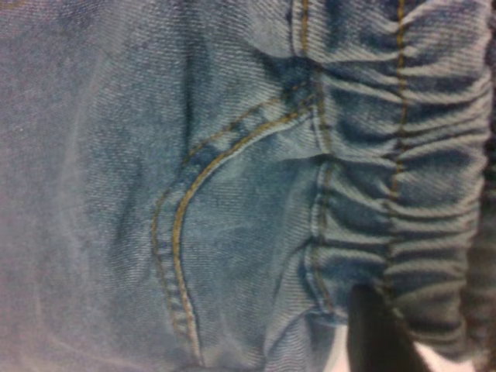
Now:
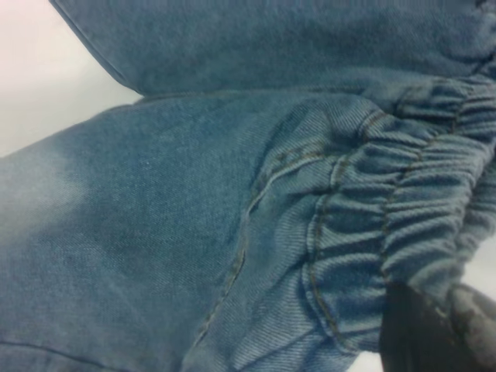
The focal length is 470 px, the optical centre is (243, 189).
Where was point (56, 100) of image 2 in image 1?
out of view
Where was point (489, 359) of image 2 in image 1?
on the gripper
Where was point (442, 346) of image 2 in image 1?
on the gripper
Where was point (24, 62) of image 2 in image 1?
out of view
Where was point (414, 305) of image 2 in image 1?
on the gripper
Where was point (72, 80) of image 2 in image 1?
out of view
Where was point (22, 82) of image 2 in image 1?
out of view
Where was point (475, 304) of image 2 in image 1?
on the gripper
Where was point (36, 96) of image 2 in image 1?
out of view
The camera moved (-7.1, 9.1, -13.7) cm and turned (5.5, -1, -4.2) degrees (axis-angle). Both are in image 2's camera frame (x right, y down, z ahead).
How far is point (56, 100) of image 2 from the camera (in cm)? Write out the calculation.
In image 1: out of view, so can't triangulate
Depth by eye ≈ 44.9 cm
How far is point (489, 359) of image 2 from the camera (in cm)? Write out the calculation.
In image 1: it moves with the camera, so can't triangulate
Depth by eye ≈ 10.6 cm
